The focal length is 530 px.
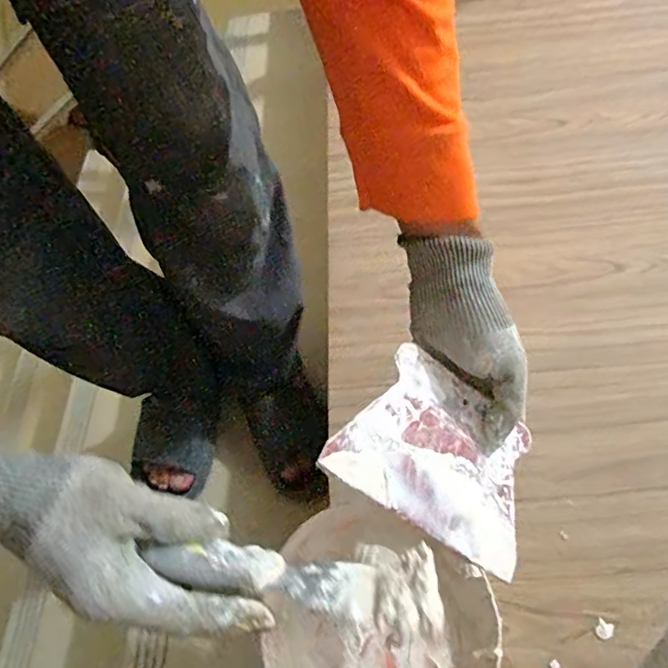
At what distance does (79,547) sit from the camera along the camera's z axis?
296 mm

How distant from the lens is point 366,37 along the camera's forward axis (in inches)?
12.68

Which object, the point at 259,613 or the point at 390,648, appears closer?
the point at 259,613

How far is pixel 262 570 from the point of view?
1.030 ft

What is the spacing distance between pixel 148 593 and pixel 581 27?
3.996 ft

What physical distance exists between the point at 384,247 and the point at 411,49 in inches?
18.62

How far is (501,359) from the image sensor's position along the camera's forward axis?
0.376m

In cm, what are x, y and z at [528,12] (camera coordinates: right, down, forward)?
(38.9, -64.2, 105.5)

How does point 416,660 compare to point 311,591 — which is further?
point 416,660

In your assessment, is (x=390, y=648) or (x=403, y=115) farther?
(x=390, y=648)

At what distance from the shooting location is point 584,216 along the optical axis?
2.462ft

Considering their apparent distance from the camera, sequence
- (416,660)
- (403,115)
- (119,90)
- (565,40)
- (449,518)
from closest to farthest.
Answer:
(403,115)
(449,518)
(119,90)
(416,660)
(565,40)

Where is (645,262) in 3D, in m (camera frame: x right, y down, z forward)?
(0.411, -0.094, 0.692)

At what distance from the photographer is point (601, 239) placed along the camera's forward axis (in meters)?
0.723

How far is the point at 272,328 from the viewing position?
0.668 metres

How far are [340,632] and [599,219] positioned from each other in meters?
0.628

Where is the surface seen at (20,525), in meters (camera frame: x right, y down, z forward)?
(-0.174, 0.107, 0.301)

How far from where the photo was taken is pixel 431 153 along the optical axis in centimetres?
34.5

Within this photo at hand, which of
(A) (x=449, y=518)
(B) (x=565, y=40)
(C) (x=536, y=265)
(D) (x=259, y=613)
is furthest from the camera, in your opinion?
(B) (x=565, y=40)

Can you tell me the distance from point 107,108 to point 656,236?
68.3 cm

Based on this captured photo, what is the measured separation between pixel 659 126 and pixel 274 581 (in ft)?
2.949

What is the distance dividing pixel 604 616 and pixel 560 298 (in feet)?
1.215

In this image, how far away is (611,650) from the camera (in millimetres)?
487
